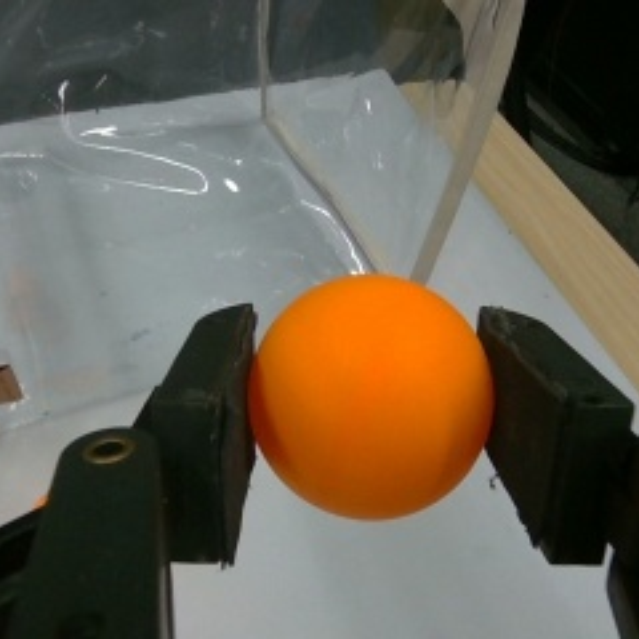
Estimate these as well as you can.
The orange ball located at (368, 379) lies at roughly 3 inches from the camera.
